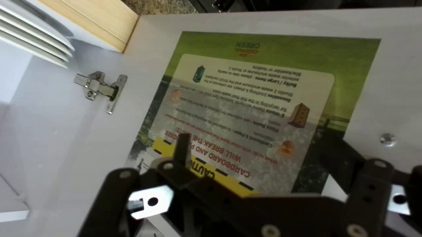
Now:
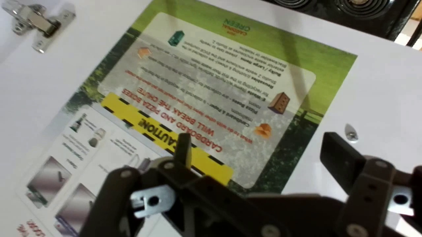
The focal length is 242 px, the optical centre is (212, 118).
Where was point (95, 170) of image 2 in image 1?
hidden
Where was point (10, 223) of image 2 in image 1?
out of view
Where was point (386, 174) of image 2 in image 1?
on the gripper
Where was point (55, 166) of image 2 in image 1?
hidden
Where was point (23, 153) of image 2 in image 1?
hidden
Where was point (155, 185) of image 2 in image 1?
on the gripper
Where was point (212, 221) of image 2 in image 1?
on the gripper
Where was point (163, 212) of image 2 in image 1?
on the gripper
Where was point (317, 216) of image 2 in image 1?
on the gripper
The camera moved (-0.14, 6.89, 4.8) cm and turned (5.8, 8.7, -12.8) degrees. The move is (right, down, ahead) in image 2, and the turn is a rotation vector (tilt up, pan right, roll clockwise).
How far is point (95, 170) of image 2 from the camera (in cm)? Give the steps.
In image 1: hidden, so can't triangulate
Depth by eye ≈ 27.6 cm
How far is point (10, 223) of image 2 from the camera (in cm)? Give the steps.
In image 1: out of view, so can't triangulate
Depth by eye ≈ 26.8 cm
